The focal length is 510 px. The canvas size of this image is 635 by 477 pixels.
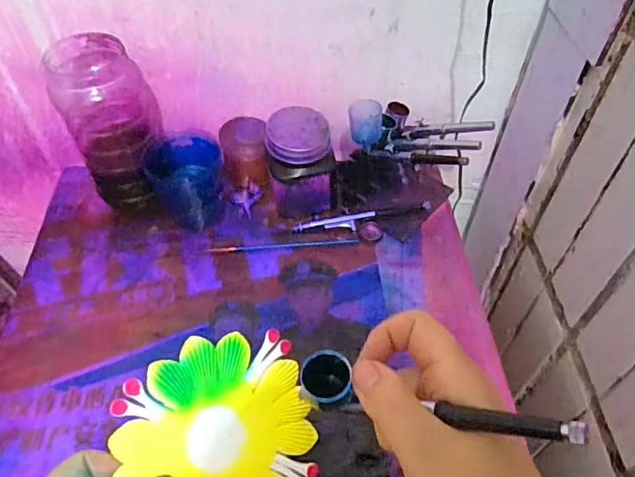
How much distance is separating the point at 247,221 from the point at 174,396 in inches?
10.29

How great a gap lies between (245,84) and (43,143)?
238mm

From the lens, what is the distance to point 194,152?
52.7cm

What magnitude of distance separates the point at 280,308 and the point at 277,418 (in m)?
0.151

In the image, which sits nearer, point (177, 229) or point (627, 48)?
point (627, 48)

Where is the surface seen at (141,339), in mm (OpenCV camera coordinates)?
(-157, 90, 466)

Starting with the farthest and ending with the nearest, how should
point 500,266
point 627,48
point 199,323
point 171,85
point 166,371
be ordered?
point 500,266, point 171,85, point 199,323, point 627,48, point 166,371

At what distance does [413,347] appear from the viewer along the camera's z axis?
246 mm

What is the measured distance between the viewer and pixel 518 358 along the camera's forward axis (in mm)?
615

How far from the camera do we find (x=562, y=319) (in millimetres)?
503

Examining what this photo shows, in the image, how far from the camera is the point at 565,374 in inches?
19.68

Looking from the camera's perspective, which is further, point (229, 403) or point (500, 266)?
point (500, 266)

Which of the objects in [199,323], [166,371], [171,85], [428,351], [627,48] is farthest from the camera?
[171,85]

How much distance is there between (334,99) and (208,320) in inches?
10.55

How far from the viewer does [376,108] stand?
50.3 centimetres

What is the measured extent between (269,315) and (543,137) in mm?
323

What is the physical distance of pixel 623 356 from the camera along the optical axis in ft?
1.314

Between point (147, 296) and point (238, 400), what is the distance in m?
0.204

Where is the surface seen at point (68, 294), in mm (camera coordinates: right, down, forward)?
(-237, 53, 499)

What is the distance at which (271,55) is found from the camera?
512 millimetres

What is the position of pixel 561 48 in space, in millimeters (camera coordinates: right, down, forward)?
(222, -172, 451)

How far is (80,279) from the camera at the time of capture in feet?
1.674

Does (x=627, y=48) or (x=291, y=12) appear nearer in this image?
(x=627, y=48)
